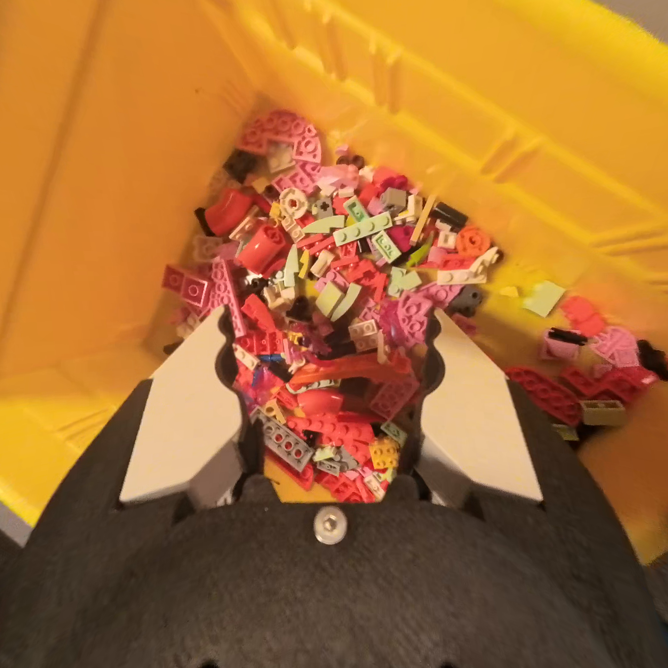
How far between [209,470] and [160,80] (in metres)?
0.156

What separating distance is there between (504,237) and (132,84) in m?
0.171

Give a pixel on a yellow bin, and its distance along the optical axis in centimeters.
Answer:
[108,181], 12.6 centimeters

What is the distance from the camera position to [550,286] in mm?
140

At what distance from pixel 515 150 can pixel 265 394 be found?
0.169m

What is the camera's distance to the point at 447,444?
0.068 meters

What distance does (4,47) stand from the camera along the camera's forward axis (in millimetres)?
83

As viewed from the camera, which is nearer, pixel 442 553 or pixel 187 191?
pixel 442 553

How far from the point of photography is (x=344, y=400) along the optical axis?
0.174 meters

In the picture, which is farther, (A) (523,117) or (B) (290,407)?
(B) (290,407)

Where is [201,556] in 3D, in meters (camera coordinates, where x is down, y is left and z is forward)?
(0.037, 0.022, 0.046)

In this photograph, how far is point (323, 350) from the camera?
16.9 centimetres

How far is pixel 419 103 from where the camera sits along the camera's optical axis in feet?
0.302

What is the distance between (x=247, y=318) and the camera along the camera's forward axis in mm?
178

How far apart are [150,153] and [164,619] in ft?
0.555

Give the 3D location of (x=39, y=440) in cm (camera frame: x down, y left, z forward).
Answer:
(4.8, 13.4, 12.7)

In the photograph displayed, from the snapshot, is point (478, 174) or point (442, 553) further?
point (478, 174)

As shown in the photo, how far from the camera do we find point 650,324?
0.392 ft
